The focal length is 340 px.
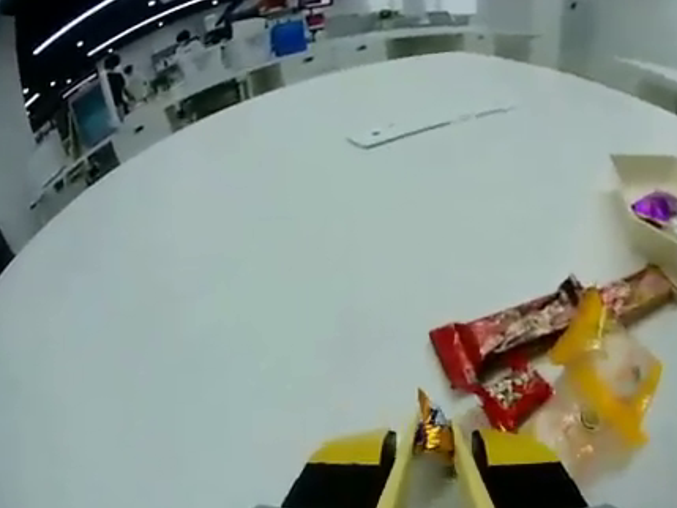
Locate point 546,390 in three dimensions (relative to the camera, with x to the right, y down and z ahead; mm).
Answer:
(88, 59, 115)

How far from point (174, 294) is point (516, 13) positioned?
4.671 meters

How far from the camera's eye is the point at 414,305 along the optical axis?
0.192 m

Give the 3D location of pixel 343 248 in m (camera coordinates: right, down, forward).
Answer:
(0.003, -0.004, 0.247)

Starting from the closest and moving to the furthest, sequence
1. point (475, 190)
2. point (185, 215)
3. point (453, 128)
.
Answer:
point (475, 190), point (185, 215), point (453, 128)

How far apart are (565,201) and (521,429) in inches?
8.56

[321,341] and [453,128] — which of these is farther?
[453,128]

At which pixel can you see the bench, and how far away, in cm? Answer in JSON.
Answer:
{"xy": [215, 262], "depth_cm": 27.5}

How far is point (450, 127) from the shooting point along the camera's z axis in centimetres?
40.2

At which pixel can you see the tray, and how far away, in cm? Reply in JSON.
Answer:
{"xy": [641, 177], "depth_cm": 22.8}

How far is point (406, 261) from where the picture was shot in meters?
0.222

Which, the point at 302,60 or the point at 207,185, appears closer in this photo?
the point at 207,185

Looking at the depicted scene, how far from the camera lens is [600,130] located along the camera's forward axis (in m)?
0.353

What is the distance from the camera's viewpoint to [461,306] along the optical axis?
0.182 metres

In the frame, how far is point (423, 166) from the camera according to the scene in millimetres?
322

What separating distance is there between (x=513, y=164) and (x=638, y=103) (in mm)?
589

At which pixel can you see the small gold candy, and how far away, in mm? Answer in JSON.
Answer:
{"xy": [434, 428], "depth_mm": 106}

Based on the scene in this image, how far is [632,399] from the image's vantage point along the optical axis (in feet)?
0.317

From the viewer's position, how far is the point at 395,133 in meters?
0.401

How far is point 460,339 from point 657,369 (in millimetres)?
113
